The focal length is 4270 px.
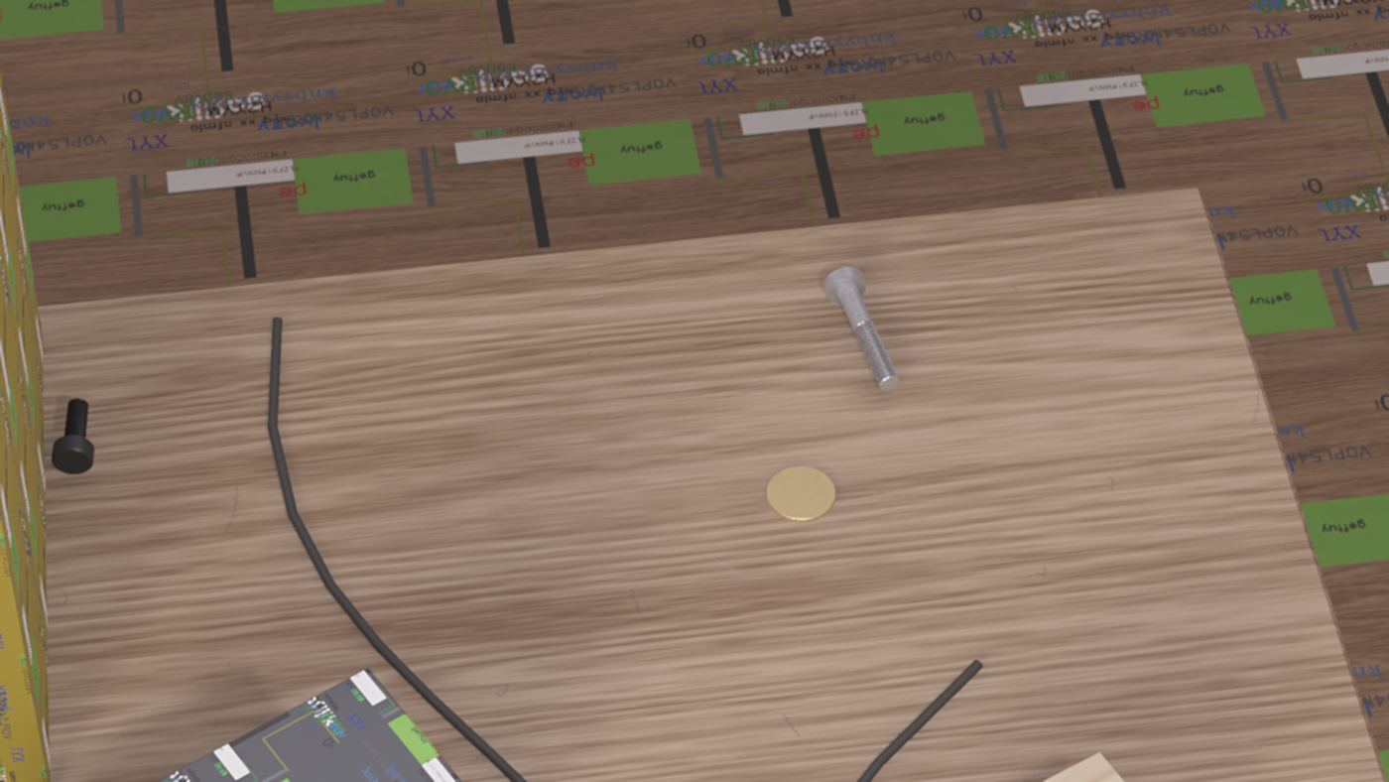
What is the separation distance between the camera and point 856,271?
5.256 ft

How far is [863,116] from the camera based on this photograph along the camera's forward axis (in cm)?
274.3

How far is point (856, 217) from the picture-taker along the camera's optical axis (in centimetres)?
268.5

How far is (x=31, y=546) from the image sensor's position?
4.788 ft

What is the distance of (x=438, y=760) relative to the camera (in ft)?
4.435

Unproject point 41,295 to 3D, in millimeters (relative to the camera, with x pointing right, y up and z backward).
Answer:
(-403, 59, -2635)

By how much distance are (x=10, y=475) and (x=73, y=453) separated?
14.6cm

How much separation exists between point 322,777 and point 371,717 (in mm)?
27

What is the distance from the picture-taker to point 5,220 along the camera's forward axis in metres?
1.459

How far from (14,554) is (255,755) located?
10.8 cm

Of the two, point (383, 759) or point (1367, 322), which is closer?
point (383, 759)

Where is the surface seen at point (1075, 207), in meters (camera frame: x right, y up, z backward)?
(0.147, 0.070, -1.644)

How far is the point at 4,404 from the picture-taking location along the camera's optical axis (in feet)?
4.572

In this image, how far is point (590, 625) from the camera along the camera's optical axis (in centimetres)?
150.8

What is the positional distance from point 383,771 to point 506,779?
0.120 metres

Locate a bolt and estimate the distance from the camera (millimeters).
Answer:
(848,296), 1597 millimeters

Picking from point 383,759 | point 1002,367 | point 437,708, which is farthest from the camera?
point 1002,367

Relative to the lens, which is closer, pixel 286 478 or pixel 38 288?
pixel 286 478
